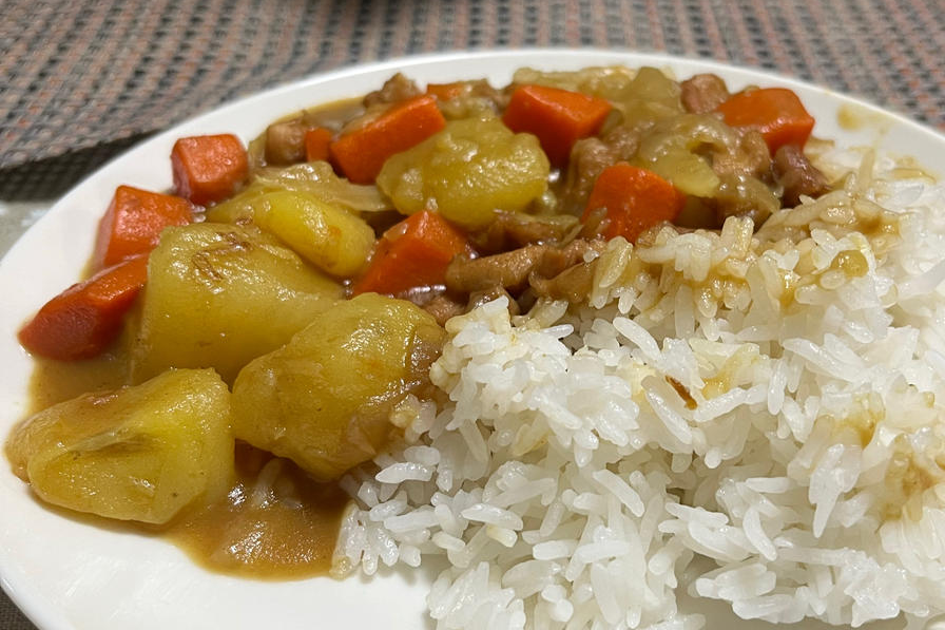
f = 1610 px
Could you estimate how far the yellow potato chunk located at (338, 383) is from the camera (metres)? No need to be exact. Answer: About 0.36 metres.
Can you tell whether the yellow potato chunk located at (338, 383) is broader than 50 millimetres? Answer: No.
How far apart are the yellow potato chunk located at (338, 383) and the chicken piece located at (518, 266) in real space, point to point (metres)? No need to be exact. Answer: About 0.06 metres.
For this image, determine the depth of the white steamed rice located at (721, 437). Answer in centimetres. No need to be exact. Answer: About 35 centimetres.
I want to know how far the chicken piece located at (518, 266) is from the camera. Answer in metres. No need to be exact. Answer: About 0.39 metres.
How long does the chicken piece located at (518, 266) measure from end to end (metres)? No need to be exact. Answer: About 0.04 metres.
